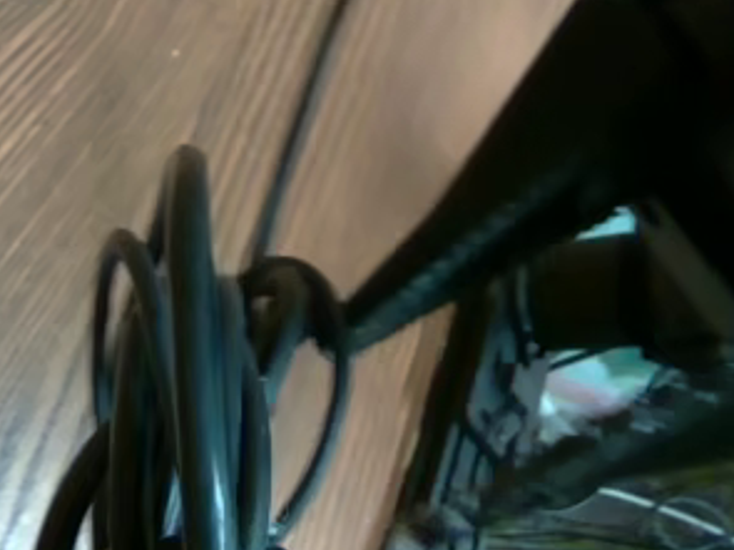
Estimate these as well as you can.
distance from camera to pixel <135, 464>?
Answer:
92 millimeters
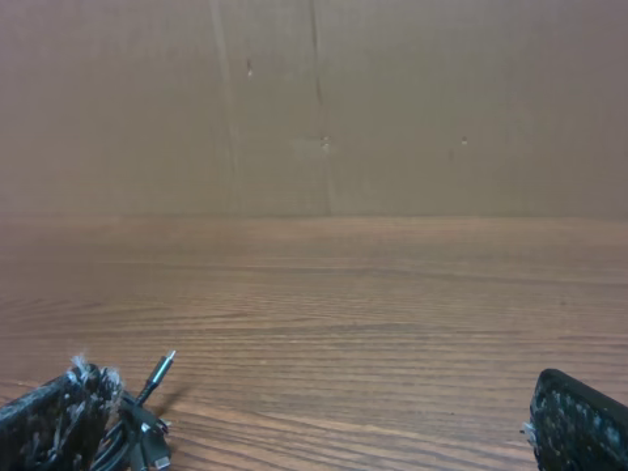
distance from camera to pixel <408, 309>?
Answer:
421 millimeters
